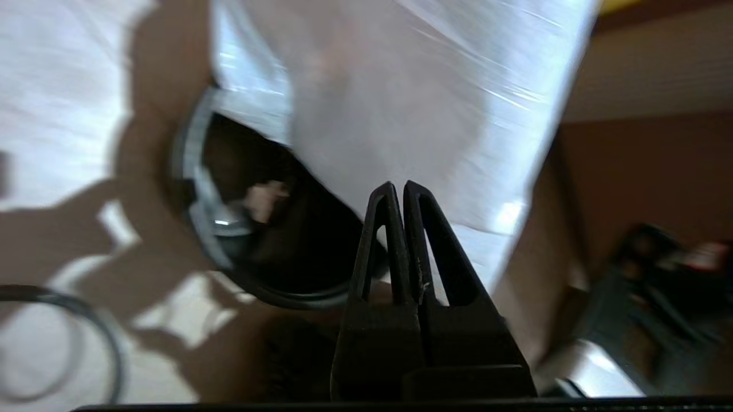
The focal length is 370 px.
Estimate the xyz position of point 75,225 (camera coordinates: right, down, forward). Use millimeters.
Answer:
(-355, 14, 462)

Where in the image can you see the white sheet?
(412, 103)

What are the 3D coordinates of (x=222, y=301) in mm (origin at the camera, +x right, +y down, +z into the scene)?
(-219, 136, 585)

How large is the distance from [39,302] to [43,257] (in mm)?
54

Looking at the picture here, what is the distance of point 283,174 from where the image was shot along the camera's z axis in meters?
0.587

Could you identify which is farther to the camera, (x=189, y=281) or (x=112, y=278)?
(x=189, y=281)

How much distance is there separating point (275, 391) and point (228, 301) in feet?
0.576

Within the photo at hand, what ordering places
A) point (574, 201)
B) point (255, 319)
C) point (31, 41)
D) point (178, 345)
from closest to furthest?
point (31, 41)
point (178, 345)
point (255, 319)
point (574, 201)

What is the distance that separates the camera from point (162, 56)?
19.94 inches

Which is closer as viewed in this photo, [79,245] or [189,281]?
[79,245]

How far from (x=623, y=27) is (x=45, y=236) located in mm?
880

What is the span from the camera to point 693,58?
0.546m

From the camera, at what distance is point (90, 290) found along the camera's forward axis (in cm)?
47.7

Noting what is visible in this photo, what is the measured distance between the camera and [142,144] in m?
0.500

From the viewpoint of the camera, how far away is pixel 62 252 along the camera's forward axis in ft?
1.498

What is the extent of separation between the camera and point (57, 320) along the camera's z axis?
459mm

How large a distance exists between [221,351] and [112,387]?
0.143 meters

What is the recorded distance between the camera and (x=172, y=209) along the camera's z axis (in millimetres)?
530
